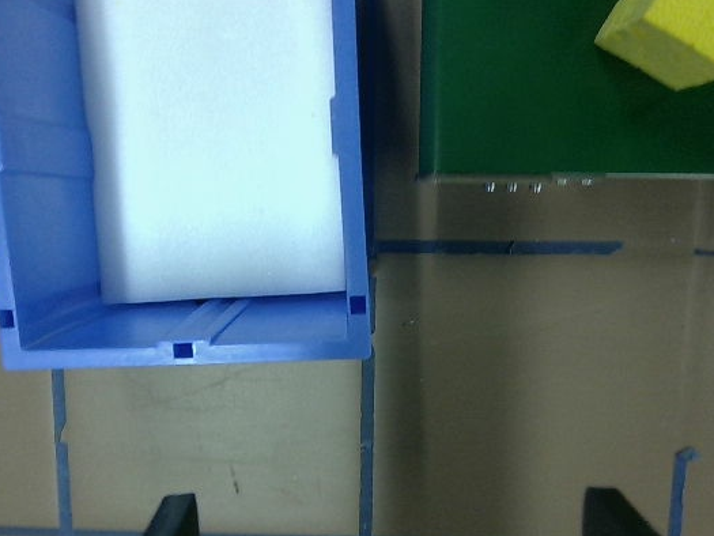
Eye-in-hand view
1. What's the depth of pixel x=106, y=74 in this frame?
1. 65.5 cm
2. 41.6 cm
2.
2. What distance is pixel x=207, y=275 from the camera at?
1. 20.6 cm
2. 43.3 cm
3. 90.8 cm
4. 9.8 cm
2.
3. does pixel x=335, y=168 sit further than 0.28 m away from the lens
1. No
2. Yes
2.
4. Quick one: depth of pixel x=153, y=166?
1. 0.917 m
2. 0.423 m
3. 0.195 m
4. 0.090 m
2.
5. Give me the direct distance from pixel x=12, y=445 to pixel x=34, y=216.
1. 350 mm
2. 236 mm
2.
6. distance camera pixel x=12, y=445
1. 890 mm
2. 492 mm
2.
